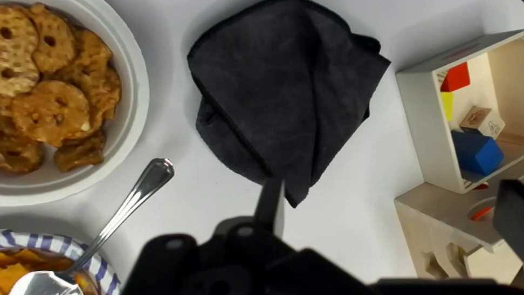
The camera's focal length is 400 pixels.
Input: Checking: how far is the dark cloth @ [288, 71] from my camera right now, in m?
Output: 0.347 m.
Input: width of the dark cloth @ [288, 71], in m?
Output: 0.152 m.
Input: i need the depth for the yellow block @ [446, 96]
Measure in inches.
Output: 16.3 in.
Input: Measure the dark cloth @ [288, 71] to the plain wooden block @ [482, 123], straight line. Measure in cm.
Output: 23.2 cm.
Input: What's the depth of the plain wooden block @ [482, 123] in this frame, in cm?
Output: 43.9 cm.
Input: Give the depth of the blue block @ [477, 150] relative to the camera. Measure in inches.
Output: 16.0 in.
